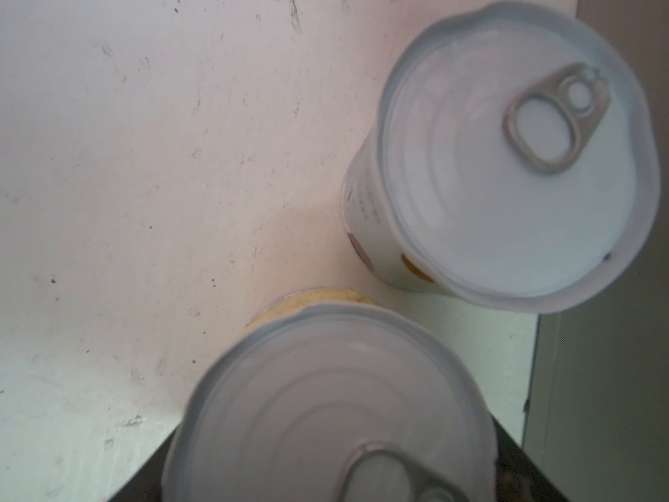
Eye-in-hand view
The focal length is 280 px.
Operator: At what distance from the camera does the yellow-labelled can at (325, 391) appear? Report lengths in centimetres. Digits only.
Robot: 6
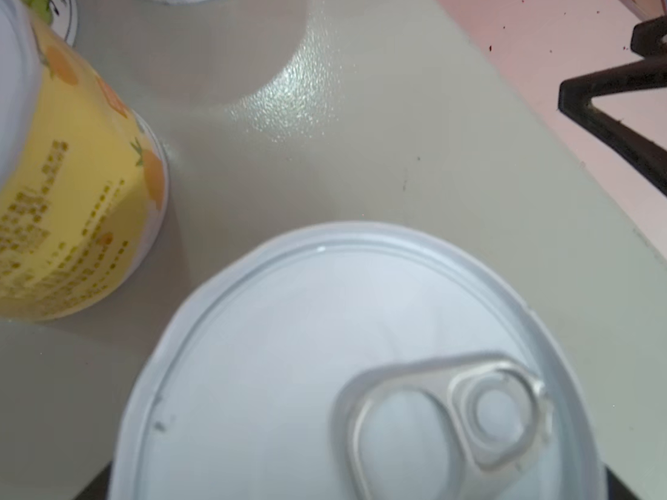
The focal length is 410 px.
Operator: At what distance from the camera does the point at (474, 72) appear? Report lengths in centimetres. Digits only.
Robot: 14
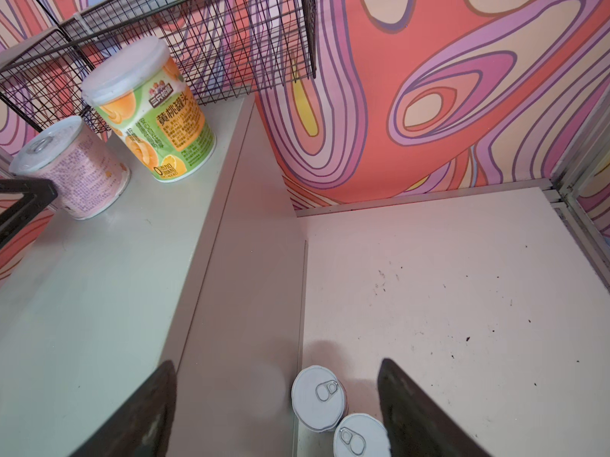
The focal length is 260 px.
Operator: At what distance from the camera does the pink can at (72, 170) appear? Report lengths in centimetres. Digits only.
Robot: 20
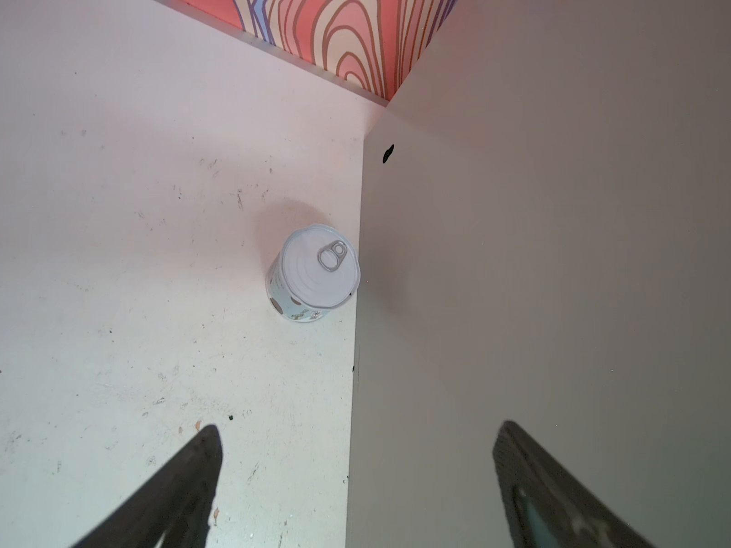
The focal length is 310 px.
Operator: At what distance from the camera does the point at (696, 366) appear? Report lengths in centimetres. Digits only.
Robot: 10
